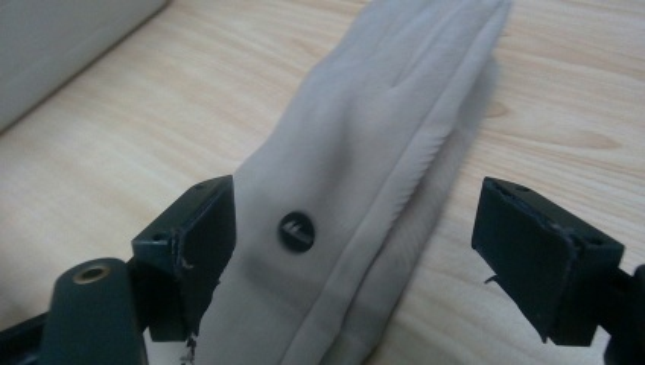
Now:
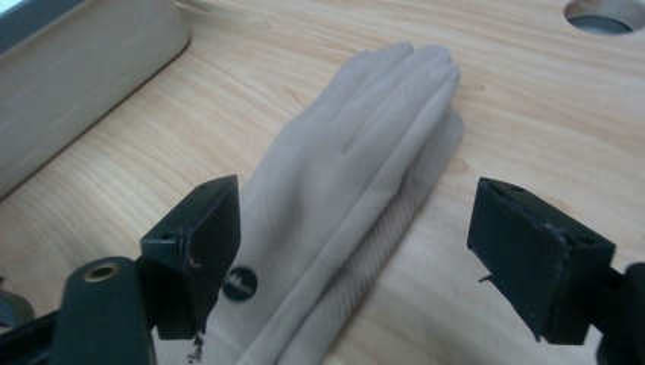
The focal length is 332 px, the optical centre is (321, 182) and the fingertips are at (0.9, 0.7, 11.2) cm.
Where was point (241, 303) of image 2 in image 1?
[300, 254]
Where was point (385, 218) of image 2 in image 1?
[437, 159]
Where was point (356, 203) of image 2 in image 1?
[411, 141]
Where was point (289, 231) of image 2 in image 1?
[340, 176]
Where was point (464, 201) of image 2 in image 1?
[510, 144]
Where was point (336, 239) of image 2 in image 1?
[392, 182]
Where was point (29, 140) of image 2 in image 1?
out of view
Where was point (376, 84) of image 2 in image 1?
[413, 20]
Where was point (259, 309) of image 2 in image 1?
[318, 262]
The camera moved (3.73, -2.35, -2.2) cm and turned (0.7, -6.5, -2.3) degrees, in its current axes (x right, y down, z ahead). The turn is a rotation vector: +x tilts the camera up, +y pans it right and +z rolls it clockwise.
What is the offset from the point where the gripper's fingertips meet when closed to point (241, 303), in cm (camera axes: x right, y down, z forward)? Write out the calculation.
Match in image 1: (300, 254)
Lens distortion: small
With the camera's turn undone = (300, 254) rotated by (-0.7, 6.5, 2.3) degrees = (335, 258)
Disparity in x = 335 - 241 = 94 px
Pixels from centre = 335 - 321 = 14 px
Depth = (focal length * move right - pixels from centre * move ahead) / disparity = (332 * 3.73 - 14 * (-2.2)) / 94 = (1238.36 - (-30.8)) / 94 = 1269.16 / 94 = 13.5 cm
Right of the camera = (x - centre x) * depth / focal length = (241 - 321) * 13.5 / 332 = -3.3 cm
Down from the camera = (y - centre y) * depth / focal length = (303 - 182) * 13.5 / 332 = 4.9 cm
Offset = (right, down, depth) - fingertips = (-3.3, 4.9, 13.5) - (0.9, 0.7, 11.2) = (-4.2, 4.2, 2.3) cm
Between the fingers? no
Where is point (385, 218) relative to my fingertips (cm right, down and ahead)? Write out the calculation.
Match in image 1: (437, 159)
Lens distortion: small
With the camera's turn undone = (437, 159) rotated by (-0.7, 6.5, 2.3) degrees = (482, 168)
Disparity in x = 482 - 385 = 97 px
Pixels from centre = 482 - 321 = 161 px
Depth = (focal length * move right - pixels from centre * move ahead) / disparity = (332 * 3.73 - 161 * (-2.2)) / 97 = (1238.36 - (-354.2)) / 97 = 1592.56 / 97 = 16.4 cm
Right of the camera = (x - centre x) * depth / focal length = (385 - 321) * 16.4 / 332 = 3.2 cm
Down from the camera = (y - centre y) * depth / focal length = (218 - 182) * 16.4 / 332 = 1.8 cm
Offset = (right, down, depth) - fingertips = (3.2, 1.8, 16.4) - (0.9, 0.7, 11.2) = (2.3, 1.1, 5.2) cm
Between the fingers? no
